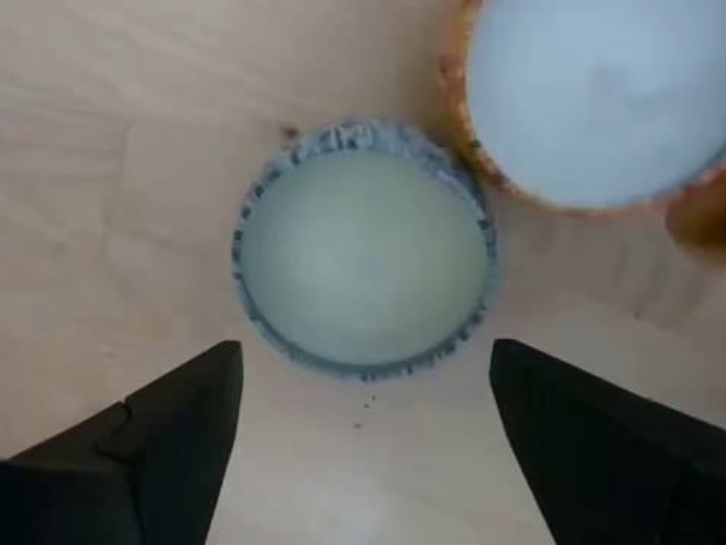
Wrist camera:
[INFO] tool tip to the orange-rimmed cup at (619, 93): 7.2 centimetres
[INFO] measured fingertip distance to the blue-patterned candle cup at (365, 249): 2.5 centimetres
